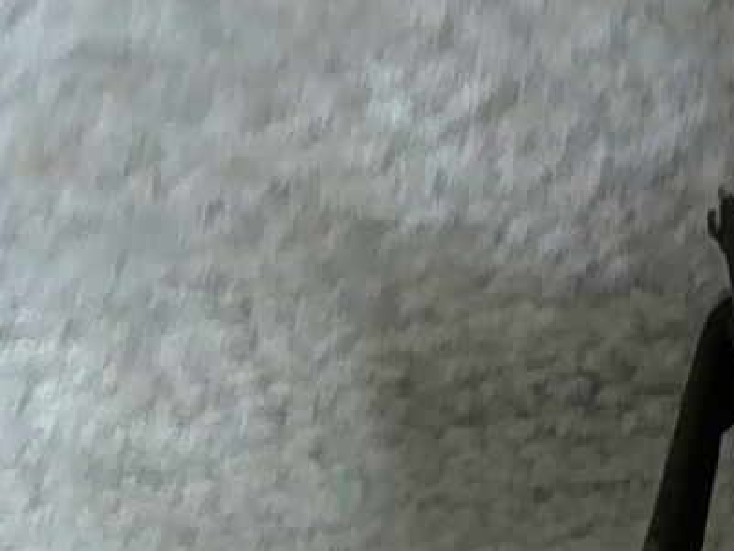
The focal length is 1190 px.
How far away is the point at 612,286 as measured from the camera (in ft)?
0.488

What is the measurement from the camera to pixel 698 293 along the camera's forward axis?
151mm

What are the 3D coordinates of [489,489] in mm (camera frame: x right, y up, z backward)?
(17, -30, -170)

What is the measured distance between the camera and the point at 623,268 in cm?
14.7

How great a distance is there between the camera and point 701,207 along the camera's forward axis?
143mm

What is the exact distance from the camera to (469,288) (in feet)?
0.481

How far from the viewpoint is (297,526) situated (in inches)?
6.64

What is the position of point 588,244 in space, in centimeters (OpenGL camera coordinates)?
(2.7, 0.4, -14.4)

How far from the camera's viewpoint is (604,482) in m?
0.171

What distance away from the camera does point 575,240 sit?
0.144 metres

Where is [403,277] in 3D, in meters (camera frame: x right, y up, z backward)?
(0.005, 0.000, -0.144)

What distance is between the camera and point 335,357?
0.151 m
